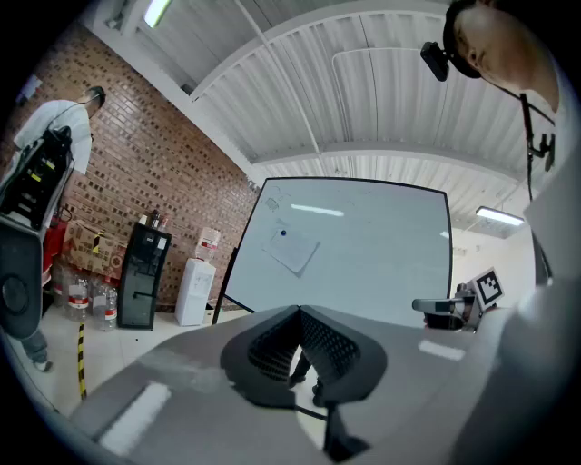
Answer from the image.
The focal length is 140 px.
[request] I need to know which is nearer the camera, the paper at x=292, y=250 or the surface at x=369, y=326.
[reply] the surface at x=369, y=326
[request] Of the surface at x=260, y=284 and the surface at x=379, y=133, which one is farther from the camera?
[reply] the surface at x=379, y=133
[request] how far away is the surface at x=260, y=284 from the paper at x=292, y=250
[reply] ~27.3 cm
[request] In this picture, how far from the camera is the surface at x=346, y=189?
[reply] ~71.2 cm
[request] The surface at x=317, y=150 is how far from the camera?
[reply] ~153.9 cm
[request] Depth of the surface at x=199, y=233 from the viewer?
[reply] ~172.4 cm
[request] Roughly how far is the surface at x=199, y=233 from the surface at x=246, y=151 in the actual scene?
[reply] ~152.8 cm
